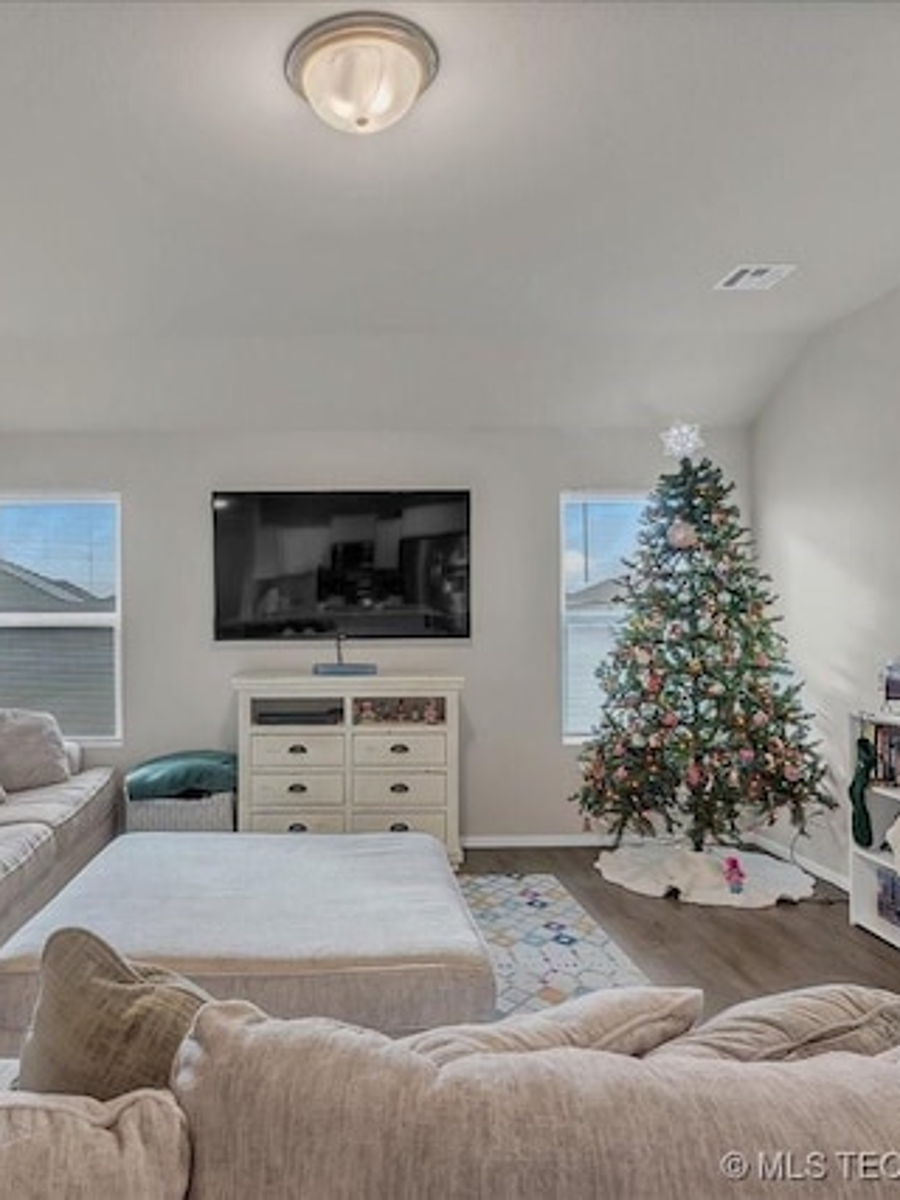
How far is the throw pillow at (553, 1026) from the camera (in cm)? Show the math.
Endpoints: (404, 1038), (695, 1026)
Real size: about 33.6 cm
Apparent size = sqrt((695 - 404)^2 + (1038 - 1026)^2) = 291 px
Focal length: about 820 px
Distance from the camera = focal length * real size / apparent size = 820 * 33.6 / 291 = 94.7 cm
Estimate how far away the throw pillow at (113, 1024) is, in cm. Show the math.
Endpoints: (40, 963), (210, 1000)
Real size: about 19.5 cm
Apparent size = sqrt((210 - 40)^2 + (1000 - 963)^2) = 174 px
Distance from the camera = focal length * real size / apparent size = 820 * 19.5 / 174 = 91.9 cm
